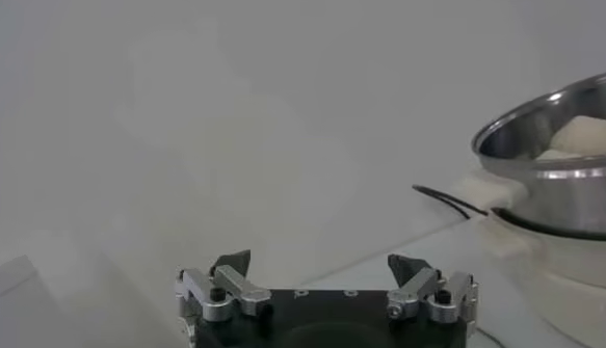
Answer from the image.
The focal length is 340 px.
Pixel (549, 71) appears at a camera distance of 25.0 inches.
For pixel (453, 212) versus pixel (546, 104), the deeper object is pixel (453, 212).
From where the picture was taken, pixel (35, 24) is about 22.7 inches away.
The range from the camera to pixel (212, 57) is 23.9 inches.
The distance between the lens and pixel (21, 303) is 22.6 inches.
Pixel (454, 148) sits 25.9 inches from the camera.
